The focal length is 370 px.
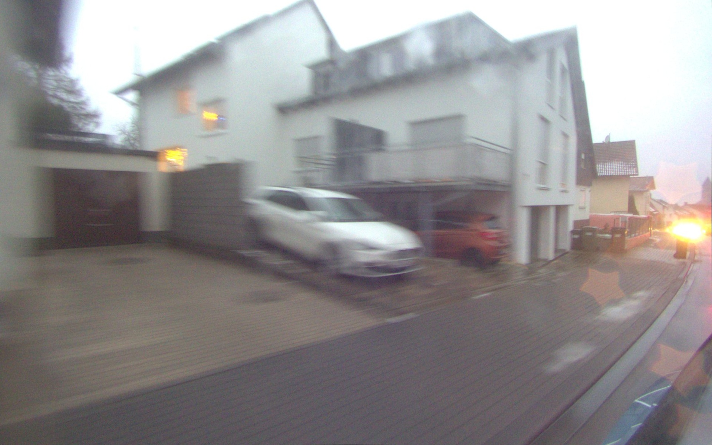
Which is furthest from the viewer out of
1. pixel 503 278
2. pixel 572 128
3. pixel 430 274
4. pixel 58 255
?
pixel 572 128

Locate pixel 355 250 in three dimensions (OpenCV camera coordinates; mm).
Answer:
(82, 535, 6403)

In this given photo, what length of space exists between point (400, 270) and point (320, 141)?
34.3 feet

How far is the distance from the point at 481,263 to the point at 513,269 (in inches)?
36.3

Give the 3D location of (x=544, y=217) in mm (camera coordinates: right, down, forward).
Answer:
(7320, -36, 13945)

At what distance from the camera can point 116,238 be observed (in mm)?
10928

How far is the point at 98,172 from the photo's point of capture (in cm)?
1061

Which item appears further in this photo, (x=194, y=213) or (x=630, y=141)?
(x=630, y=141)

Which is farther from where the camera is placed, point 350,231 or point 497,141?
point 497,141

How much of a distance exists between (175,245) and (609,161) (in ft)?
159

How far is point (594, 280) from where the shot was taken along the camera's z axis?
8.75 m

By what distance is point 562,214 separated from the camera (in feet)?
55.0

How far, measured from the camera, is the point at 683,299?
23.5 ft

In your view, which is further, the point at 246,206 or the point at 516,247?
the point at 516,247

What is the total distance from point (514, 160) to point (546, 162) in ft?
10.9

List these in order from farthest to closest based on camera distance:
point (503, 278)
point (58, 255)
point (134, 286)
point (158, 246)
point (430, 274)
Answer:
point (158, 246) → point (58, 255) → point (503, 278) → point (430, 274) → point (134, 286)

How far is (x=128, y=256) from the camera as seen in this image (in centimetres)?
886

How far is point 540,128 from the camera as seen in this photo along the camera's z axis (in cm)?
1160

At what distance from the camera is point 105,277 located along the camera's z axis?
6.75 m

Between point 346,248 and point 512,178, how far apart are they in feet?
21.1

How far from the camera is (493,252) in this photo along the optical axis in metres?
9.11

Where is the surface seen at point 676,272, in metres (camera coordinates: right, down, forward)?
(9.27, 1.49, 10.48)

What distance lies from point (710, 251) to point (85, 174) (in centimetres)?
2551
